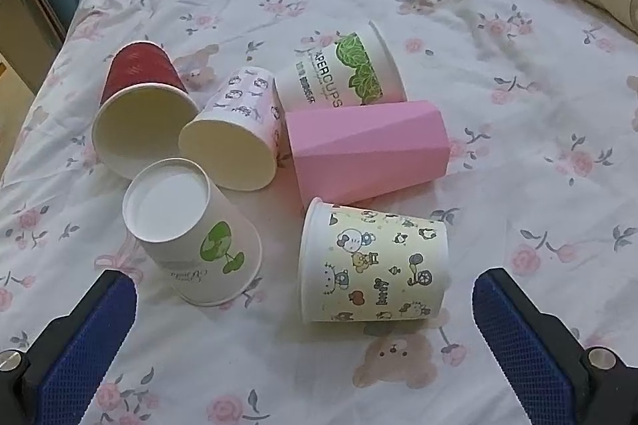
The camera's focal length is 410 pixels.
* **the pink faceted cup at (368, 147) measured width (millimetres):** 57
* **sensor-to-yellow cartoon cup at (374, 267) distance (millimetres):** 187
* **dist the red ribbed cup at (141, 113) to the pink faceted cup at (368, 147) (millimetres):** 165
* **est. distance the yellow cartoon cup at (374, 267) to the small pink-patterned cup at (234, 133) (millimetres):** 126
